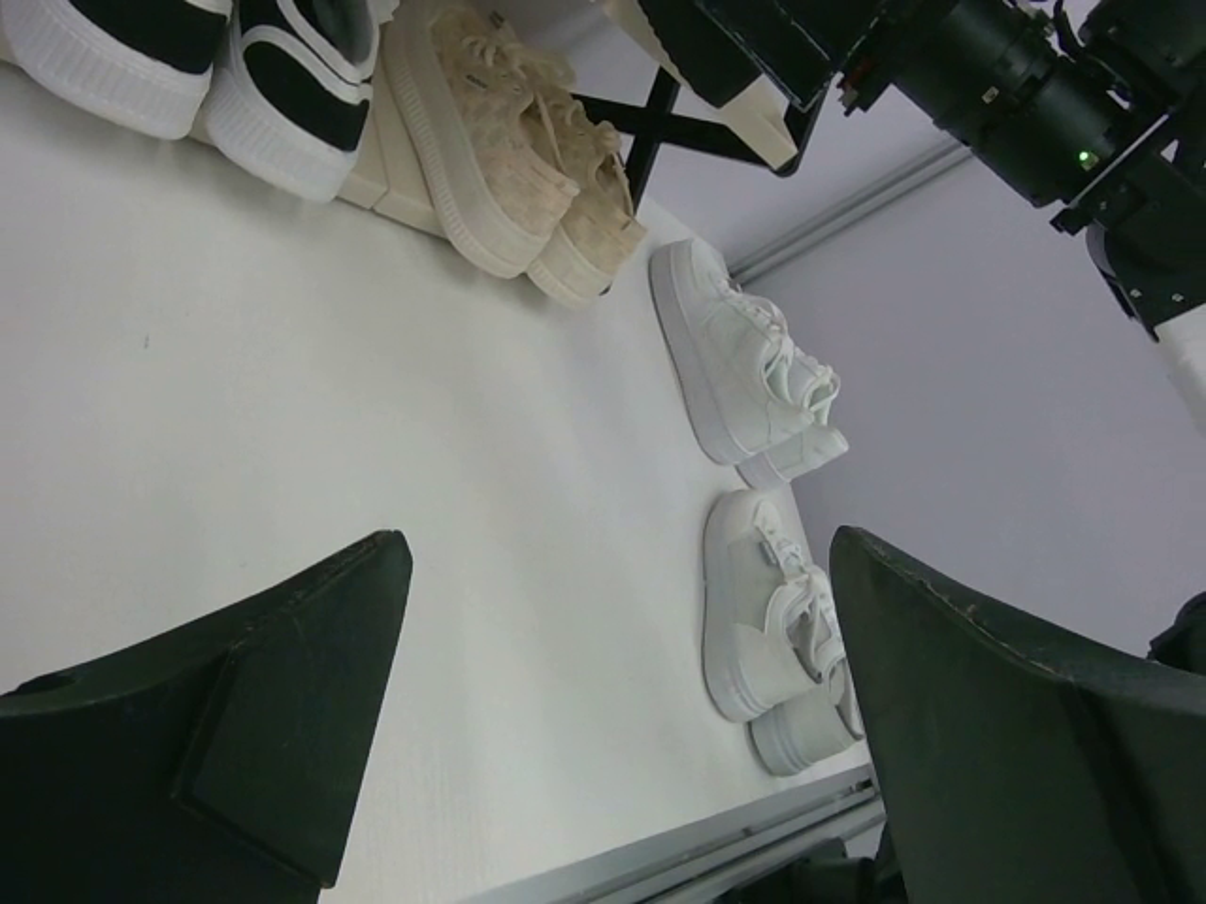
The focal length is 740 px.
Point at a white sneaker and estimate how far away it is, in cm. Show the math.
Location: (726, 334)
Endpoints: (676, 363), (785, 328)
Span in the image = √((785 - 676)² + (363 - 328)²) = 114 px
Physical span ≈ 12.0 cm
Depth = focal length × physical span / span in the image = 740 × 12.0 / 114 = 77.9 cm
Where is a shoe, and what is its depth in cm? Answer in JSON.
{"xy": [127, 61], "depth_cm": 31.4}
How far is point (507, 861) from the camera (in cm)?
40.0
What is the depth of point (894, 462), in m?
0.929
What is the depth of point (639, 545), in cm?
61.8
